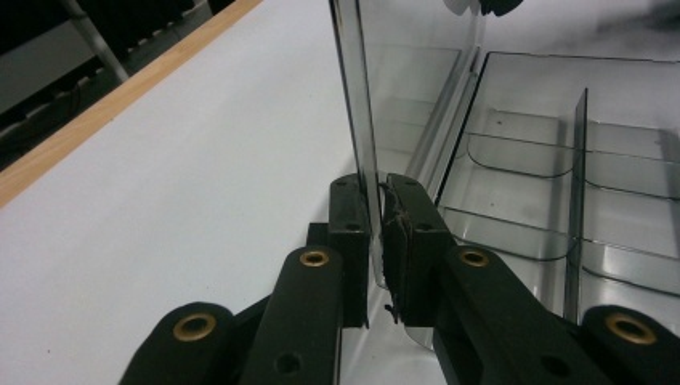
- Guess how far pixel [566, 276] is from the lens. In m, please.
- 0.162 m.
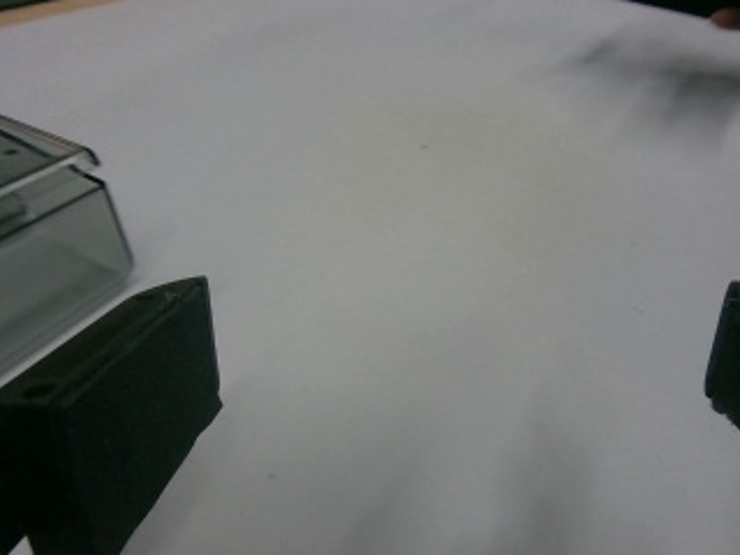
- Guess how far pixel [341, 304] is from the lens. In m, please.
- 0.194 m.
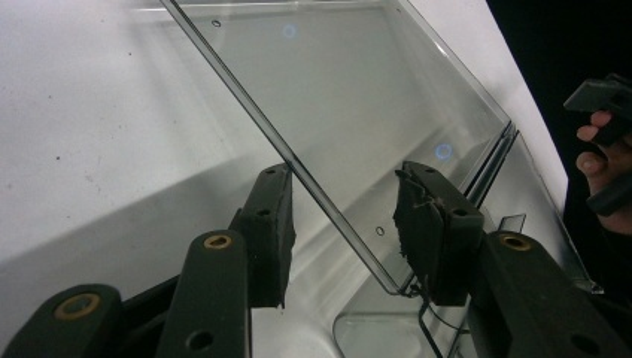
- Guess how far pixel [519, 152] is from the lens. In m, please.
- 0.351 m.
